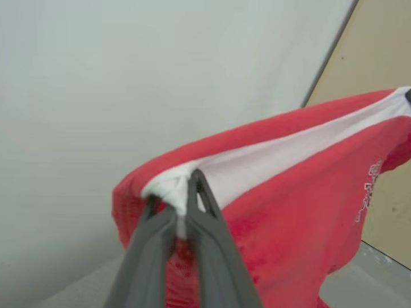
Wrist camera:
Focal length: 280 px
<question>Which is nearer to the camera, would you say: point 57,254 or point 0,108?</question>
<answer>Point 0,108.</answer>
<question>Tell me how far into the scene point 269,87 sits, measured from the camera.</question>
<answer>28.1 inches.</answer>
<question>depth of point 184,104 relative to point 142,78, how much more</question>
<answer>4.0 inches.</answer>
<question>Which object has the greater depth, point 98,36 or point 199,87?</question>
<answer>Point 199,87.</answer>
